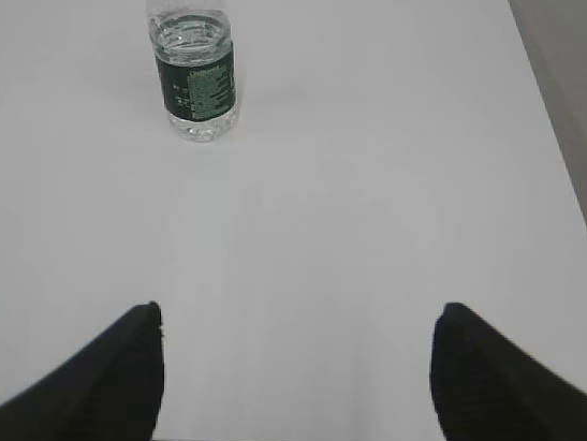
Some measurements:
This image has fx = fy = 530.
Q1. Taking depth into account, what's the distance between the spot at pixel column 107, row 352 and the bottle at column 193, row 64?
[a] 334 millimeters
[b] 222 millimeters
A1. [a]

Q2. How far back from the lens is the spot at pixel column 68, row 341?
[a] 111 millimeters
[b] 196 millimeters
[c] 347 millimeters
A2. [c]

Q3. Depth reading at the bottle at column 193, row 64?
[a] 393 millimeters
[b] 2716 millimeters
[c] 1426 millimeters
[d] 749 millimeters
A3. [a]

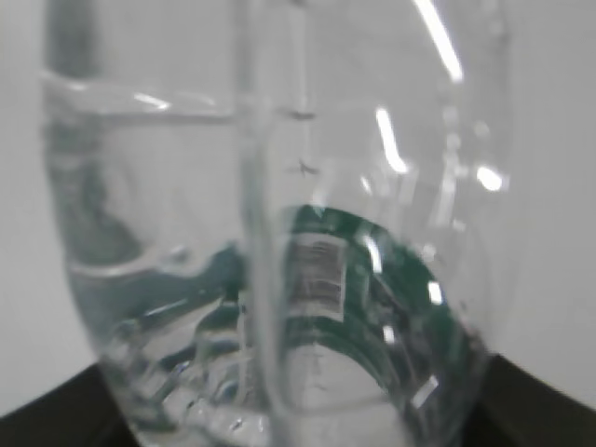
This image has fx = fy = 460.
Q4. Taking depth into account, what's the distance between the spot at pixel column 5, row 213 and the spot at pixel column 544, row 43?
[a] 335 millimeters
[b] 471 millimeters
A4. [a]

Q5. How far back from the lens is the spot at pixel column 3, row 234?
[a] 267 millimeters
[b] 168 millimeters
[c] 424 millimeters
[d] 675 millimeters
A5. [a]

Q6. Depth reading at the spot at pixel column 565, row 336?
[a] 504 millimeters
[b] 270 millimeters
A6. [b]

